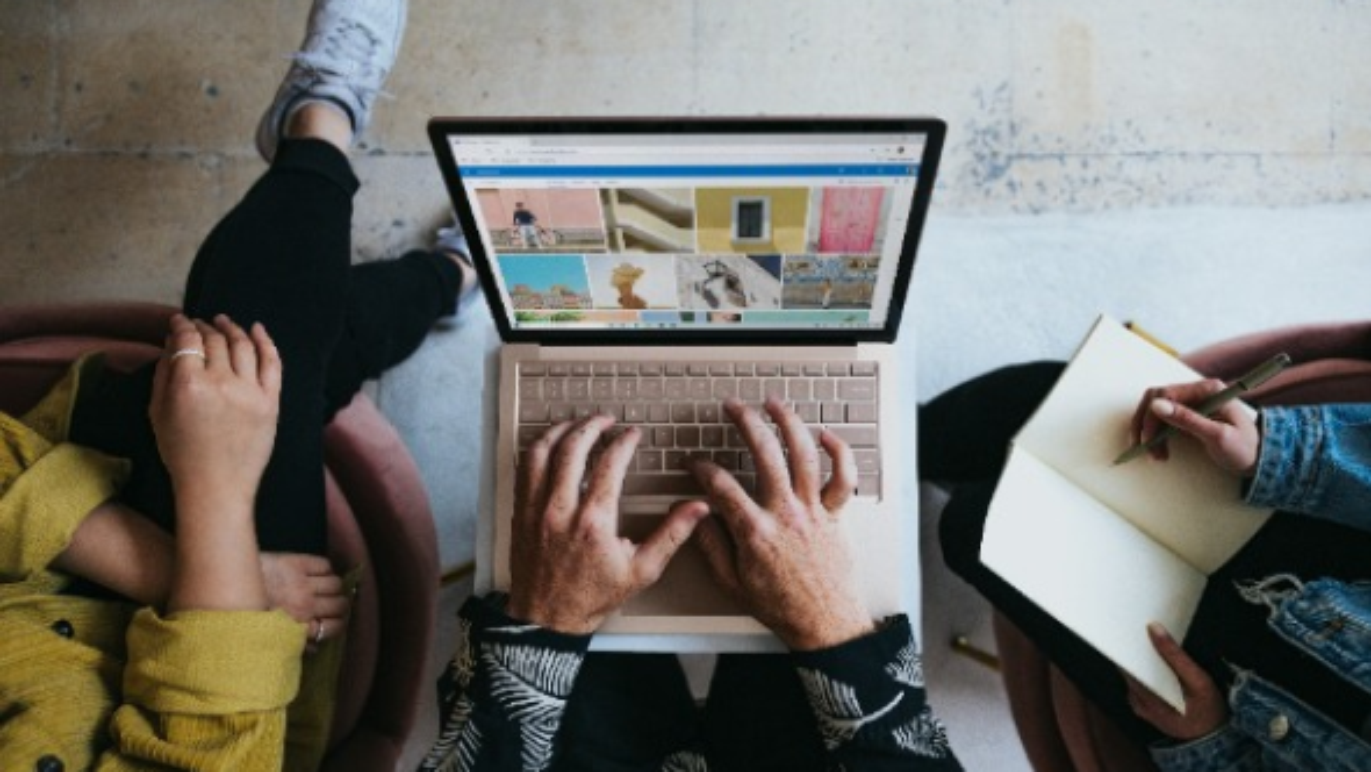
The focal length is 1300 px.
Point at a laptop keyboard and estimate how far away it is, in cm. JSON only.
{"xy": [700, 412], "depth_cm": 99.4}
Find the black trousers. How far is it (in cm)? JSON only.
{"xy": [305, 326], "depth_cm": 107.0}
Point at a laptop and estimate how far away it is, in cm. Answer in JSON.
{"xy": [698, 315], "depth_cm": 97.5}
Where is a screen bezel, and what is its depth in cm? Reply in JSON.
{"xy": [693, 126], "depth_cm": 80.7}
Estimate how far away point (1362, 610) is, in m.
0.946
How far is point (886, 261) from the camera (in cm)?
91.5
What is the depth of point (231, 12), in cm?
151.5
